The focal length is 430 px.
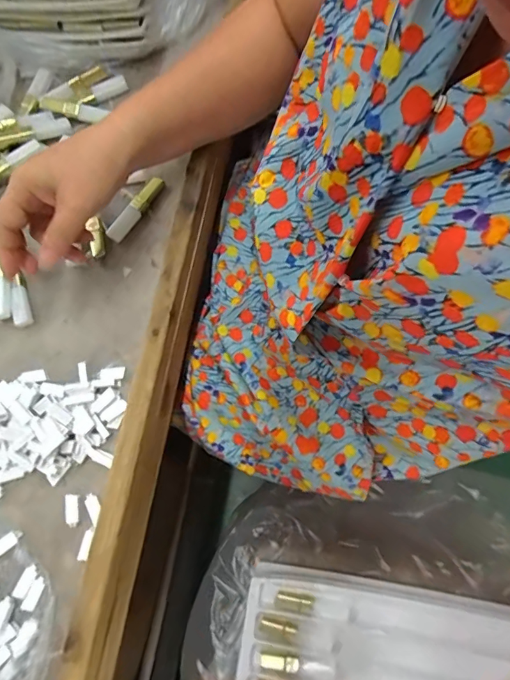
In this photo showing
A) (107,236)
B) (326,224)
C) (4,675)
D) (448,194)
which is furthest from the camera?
(107,236)

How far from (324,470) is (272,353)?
0.12 m

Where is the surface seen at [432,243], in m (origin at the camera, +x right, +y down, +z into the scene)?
(0.080, -0.044, 0.195)

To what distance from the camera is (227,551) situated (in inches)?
20.19

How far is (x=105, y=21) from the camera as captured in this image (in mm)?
427

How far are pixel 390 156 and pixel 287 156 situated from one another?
0.376 ft

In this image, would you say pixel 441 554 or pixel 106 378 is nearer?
pixel 106 378

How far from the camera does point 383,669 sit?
0.42m

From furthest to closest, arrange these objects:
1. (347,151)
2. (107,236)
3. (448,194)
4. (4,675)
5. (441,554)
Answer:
(441,554) → (107,236) → (4,675) → (347,151) → (448,194)

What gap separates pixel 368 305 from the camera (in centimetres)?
25.4

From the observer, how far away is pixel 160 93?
0.34 meters

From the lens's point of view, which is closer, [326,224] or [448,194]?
[448,194]

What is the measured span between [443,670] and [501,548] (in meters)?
0.16

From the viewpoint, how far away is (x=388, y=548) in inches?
20.66

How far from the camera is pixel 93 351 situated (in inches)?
15.24

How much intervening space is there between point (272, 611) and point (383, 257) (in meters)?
0.40

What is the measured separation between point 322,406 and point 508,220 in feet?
0.89

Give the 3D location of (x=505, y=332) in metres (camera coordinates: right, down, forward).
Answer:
(0.114, -0.004, 0.197)

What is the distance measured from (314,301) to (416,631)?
37.6 cm

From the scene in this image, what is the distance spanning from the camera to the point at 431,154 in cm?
19.5

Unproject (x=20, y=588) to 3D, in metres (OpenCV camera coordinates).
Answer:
(-0.181, 0.191, 0.333)

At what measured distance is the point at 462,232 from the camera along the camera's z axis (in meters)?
0.18

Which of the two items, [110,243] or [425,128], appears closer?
[425,128]
